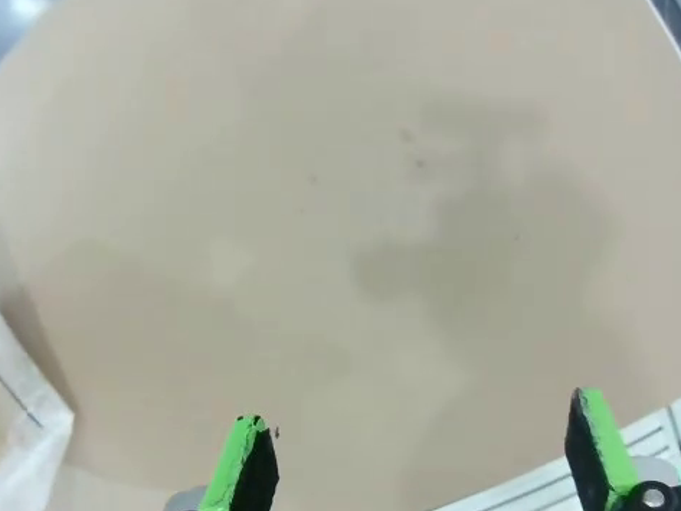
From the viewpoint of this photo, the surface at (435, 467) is 41.5cm away.
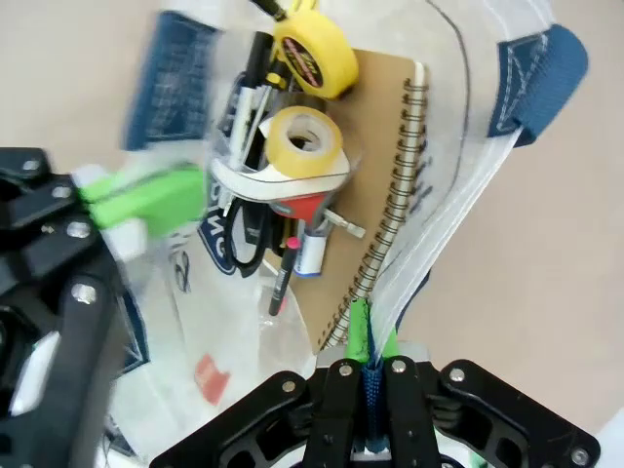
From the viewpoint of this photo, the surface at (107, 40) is 30.3cm away.
